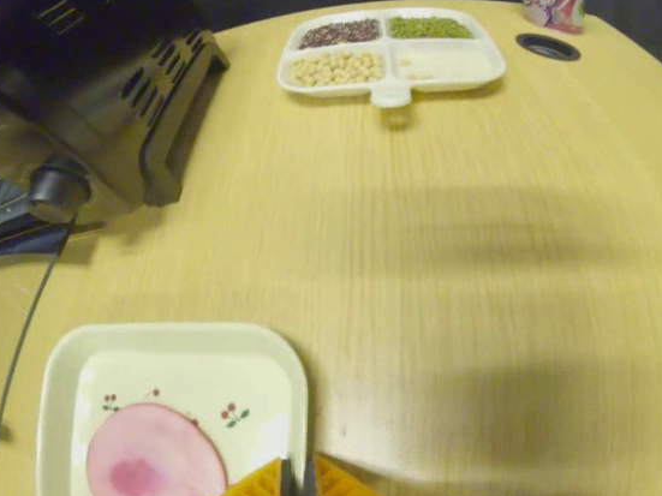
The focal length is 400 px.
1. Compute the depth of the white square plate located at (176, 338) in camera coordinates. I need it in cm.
I'd say 16.7cm.
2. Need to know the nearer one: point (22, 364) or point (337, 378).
Closer: point (337, 378)
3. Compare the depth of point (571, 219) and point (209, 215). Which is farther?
That would be point (209, 215).
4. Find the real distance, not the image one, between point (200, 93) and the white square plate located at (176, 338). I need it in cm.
approx 22.9cm
